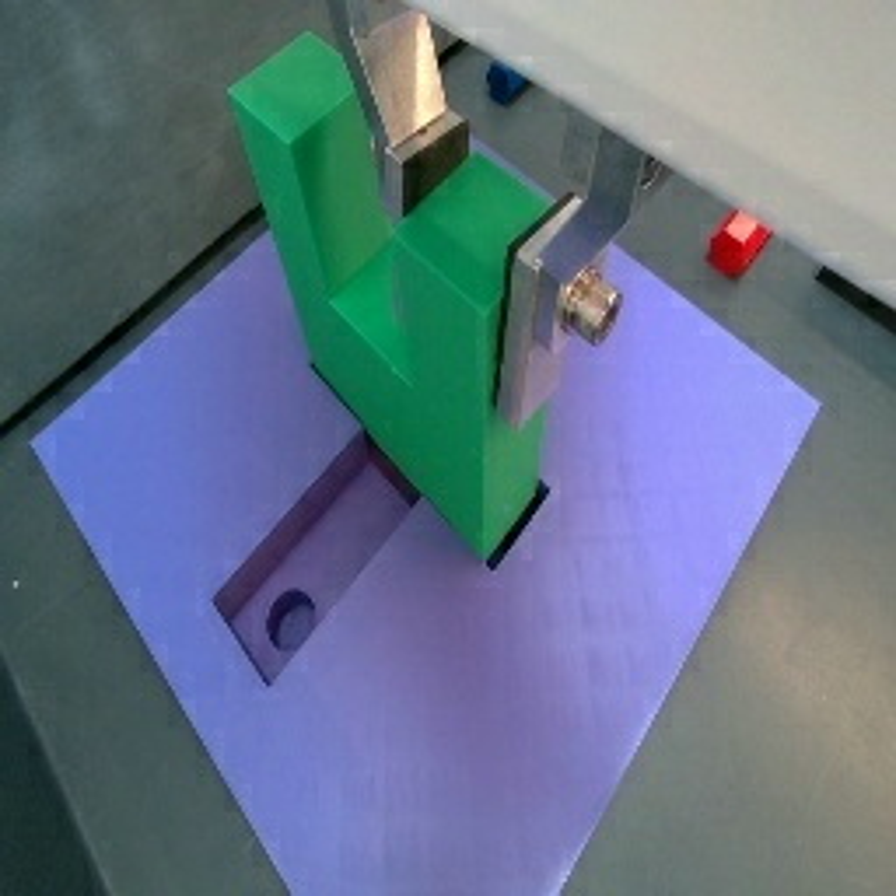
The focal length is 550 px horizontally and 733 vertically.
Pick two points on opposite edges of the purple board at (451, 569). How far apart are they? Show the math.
Real span ≈ 24.0 cm
Edges: (104, 383), (671, 688)
Span in the image = √((671 - 104)² + (688 - 383)²) = 644 px
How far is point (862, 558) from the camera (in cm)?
25.0
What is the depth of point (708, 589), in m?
0.192
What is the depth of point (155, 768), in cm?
22.5
